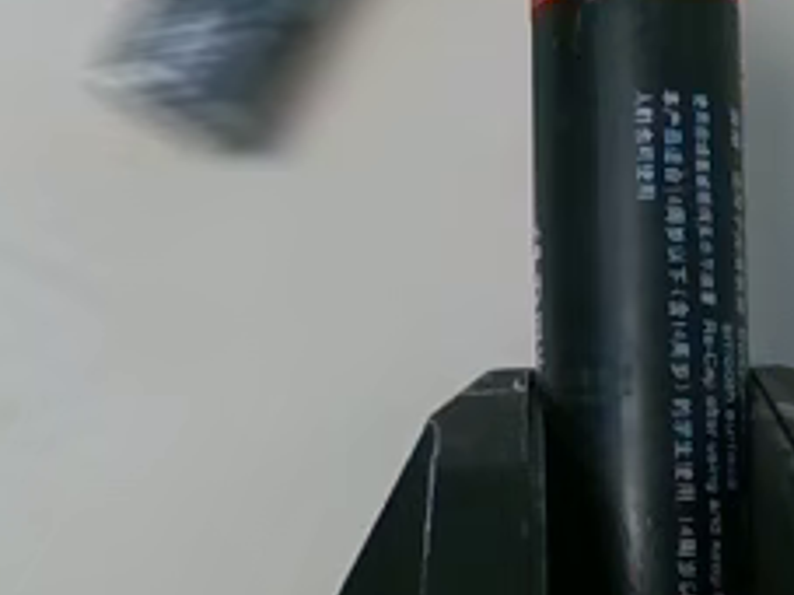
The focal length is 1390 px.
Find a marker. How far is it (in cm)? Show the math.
Position in the image: (641, 225)
Edges: (539, 334), (742, 328)
Apparent size = √((742 − 539)² + (334 − 328)²) = 203 px
Real size ≈ 1.6 cm
Depth = focal length × real size / apparent size = 1390 × 1.6 / 203 = 11.0 cm
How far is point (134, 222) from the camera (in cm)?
18.4
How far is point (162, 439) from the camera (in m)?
0.18
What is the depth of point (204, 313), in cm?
18.3
